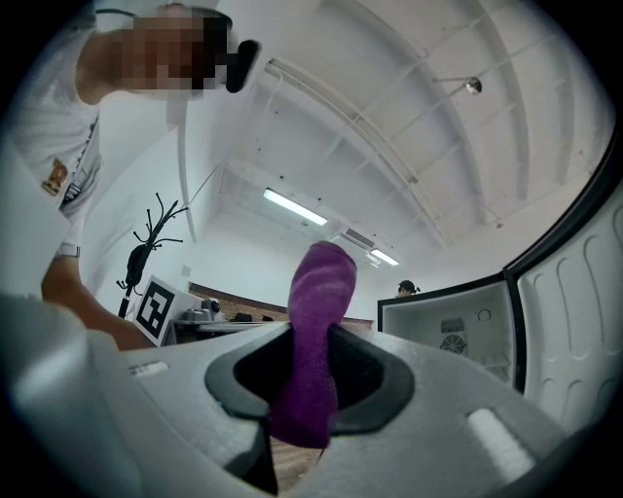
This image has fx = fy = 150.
quick q: the spot at 438,212 under 5 metres from the cam? Return JSON.
Answer: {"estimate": true}
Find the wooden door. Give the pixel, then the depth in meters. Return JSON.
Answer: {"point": null, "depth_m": null}
closest to cam between the spot at 291,224 and the purple cloth? Return JSON.
Answer: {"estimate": "purple cloth"}
